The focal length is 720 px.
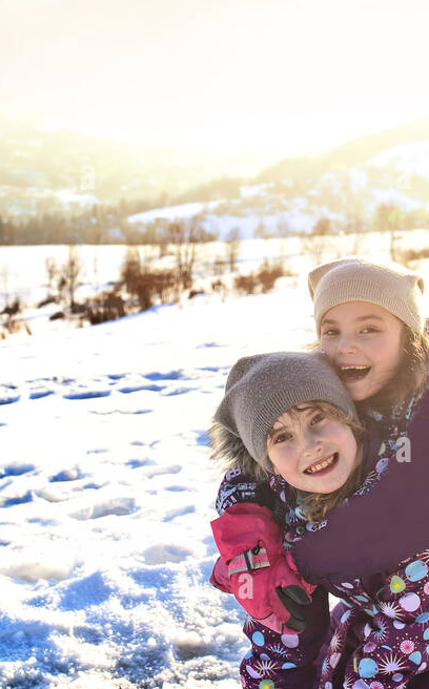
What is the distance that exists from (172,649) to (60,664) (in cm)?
43

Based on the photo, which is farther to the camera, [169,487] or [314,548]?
[169,487]

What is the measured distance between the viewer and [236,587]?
1.95 m

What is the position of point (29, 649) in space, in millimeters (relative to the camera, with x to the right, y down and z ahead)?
(-724, 1207, 2848)

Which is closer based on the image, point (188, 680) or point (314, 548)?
point (314, 548)

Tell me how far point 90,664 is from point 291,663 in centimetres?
96

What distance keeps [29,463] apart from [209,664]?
9.55 feet

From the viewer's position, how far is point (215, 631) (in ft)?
9.60

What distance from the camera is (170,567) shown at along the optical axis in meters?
3.39

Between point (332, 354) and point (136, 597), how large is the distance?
5.61ft

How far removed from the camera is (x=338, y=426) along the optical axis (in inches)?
73.8

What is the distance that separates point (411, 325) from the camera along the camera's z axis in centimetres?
201

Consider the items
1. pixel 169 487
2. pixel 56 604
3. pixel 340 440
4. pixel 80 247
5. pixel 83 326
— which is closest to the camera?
pixel 340 440

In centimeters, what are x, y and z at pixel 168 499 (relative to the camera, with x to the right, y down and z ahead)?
(-27, 94, 435)

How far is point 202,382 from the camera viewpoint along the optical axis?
784 centimetres

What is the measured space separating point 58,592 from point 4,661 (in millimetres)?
469

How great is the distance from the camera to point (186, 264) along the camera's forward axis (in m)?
35.4

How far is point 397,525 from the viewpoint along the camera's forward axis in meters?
1.81

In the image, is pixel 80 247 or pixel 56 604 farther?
pixel 80 247

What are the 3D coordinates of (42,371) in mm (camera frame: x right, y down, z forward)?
(-2291, 373, 9781)

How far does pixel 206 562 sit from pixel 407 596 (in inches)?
66.8

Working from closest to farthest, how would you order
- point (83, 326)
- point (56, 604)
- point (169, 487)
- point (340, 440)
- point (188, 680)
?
point (340, 440)
point (188, 680)
point (56, 604)
point (169, 487)
point (83, 326)

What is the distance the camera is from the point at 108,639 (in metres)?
2.89
